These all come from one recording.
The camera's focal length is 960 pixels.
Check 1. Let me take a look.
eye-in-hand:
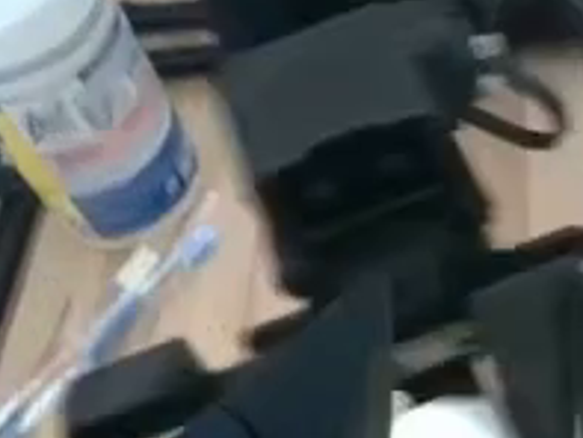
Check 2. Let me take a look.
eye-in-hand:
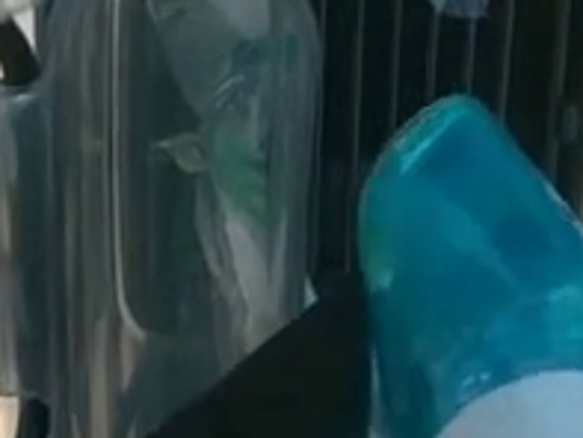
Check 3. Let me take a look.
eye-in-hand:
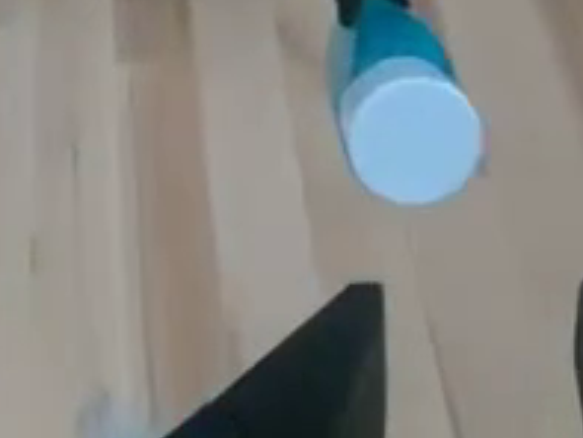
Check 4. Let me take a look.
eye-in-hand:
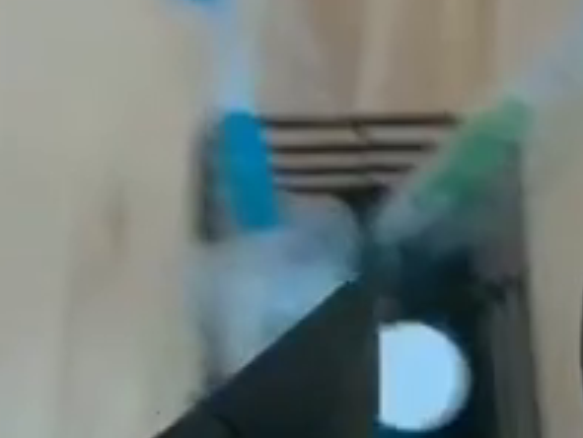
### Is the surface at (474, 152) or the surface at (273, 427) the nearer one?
The surface at (273, 427).

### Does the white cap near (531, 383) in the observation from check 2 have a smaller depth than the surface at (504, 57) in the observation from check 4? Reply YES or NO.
YES.

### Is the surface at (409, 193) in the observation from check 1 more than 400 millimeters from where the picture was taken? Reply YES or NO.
NO.

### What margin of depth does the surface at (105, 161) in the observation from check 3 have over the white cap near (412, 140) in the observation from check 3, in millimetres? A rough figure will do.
332 millimeters.

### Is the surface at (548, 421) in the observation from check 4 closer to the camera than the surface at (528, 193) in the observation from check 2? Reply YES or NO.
NO.

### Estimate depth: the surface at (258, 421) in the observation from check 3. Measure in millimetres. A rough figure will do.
73 millimeters.

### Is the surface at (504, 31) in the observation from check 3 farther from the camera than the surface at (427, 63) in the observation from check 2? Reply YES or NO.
YES.

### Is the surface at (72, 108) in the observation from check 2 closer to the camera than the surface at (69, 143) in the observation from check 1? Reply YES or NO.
YES.

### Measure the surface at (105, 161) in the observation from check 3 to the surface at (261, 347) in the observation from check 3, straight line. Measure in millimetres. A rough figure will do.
133 millimeters.

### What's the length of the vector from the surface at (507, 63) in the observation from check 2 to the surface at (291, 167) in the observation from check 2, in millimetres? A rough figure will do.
45 millimeters.

